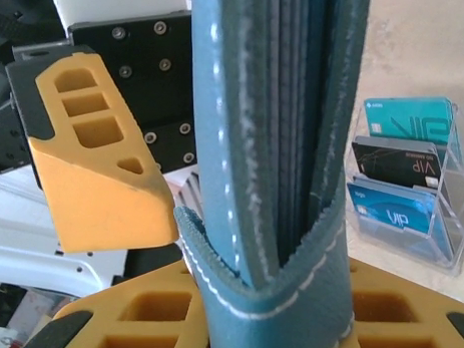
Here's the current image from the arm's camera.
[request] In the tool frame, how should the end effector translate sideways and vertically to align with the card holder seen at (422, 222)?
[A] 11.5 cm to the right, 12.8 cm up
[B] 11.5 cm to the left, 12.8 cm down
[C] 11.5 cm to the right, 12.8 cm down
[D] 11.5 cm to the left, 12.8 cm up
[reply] C
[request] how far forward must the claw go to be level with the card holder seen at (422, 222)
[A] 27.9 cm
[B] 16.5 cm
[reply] B
